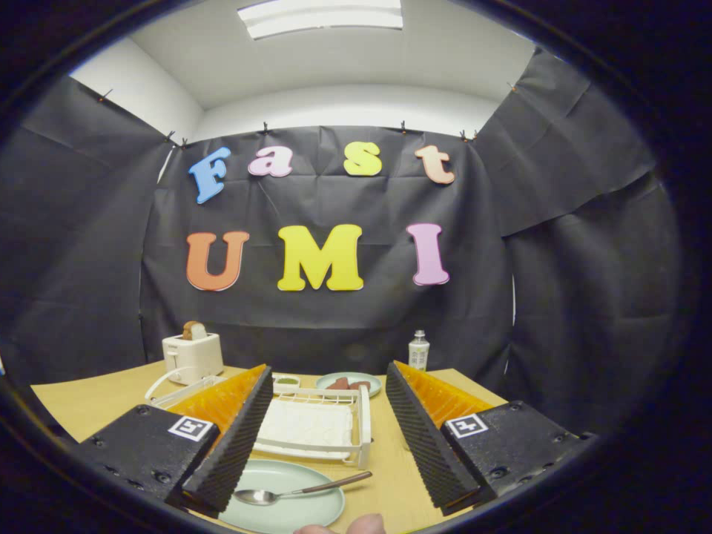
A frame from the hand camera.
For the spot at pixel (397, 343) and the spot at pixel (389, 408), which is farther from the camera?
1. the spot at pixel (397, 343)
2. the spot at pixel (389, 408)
1
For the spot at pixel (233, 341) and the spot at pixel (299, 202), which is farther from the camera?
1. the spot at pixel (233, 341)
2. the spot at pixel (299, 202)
2
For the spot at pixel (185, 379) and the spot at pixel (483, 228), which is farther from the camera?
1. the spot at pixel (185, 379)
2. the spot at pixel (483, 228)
2
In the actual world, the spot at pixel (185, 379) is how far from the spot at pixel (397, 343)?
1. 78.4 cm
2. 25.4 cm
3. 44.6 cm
1
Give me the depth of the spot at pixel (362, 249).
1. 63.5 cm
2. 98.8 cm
2
